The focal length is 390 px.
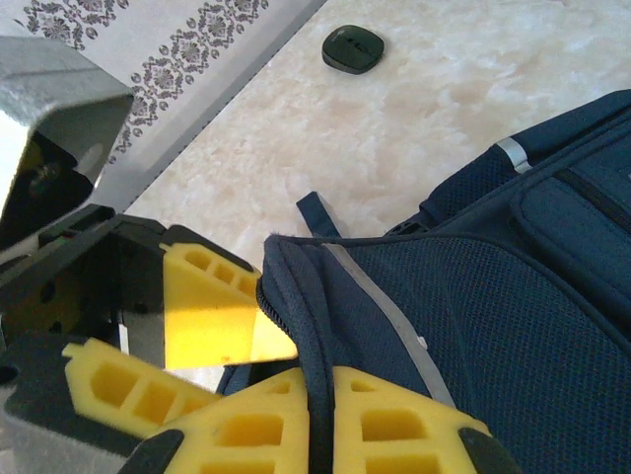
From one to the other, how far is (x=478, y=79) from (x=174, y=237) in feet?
1.192

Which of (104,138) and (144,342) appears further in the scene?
(144,342)

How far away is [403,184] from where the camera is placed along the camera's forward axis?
371mm

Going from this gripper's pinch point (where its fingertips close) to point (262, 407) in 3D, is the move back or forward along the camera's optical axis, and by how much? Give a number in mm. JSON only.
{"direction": "back", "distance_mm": 22}

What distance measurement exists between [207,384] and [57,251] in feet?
0.881

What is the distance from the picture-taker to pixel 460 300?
168 mm

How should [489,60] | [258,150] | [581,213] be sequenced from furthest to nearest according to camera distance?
[258,150], [489,60], [581,213]

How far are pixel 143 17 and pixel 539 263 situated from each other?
609mm

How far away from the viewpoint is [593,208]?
0.191 metres

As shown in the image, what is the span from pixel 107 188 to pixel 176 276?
1.846ft

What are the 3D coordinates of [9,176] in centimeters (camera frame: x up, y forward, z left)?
(1.4, 8.5, 6.8)

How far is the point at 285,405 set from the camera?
72mm

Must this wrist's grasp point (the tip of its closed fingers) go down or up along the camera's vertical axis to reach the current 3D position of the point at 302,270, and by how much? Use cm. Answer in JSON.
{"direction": "up", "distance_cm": 2.8}

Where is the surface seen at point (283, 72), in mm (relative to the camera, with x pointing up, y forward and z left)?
(252, 580, 48)

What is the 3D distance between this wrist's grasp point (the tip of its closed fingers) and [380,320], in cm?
4.6

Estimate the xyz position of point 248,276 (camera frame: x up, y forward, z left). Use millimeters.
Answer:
(-15, 163, 28)

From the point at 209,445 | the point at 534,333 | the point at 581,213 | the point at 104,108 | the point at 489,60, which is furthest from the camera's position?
the point at 489,60

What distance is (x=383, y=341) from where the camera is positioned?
5.05 inches

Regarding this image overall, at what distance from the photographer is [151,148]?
63.8 cm

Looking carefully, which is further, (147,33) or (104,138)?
(147,33)

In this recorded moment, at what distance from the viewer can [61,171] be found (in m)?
0.105

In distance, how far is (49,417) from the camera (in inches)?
3.19

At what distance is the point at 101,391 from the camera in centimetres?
9.4

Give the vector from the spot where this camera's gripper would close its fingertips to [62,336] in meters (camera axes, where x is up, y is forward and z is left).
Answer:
(0.011, 0.006, 0.066)

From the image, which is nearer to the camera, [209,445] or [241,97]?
[209,445]

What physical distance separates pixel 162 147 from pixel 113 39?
16.9 centimetres

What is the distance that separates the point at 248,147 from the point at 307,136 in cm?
9.2
